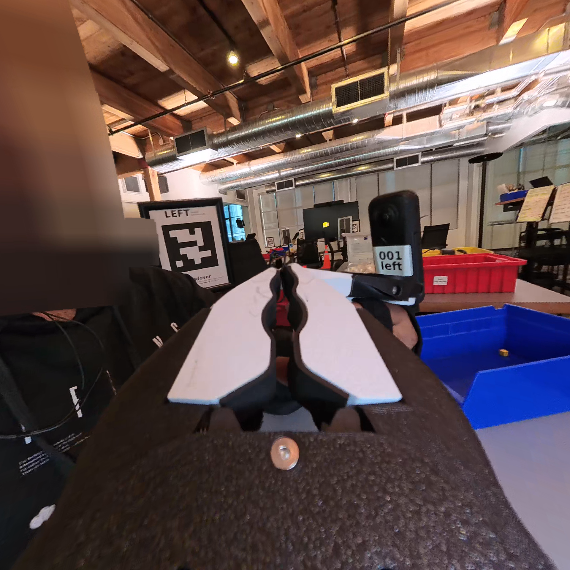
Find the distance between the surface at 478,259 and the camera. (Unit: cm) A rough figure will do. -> 97 centimetres
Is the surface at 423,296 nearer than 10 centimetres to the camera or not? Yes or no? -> no
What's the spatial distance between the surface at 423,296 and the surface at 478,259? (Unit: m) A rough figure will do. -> 0.98 metres
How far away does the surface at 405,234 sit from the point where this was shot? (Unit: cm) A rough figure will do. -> 22 centimetres
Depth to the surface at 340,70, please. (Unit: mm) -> 3618 millimetres
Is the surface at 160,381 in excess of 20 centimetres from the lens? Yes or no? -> no
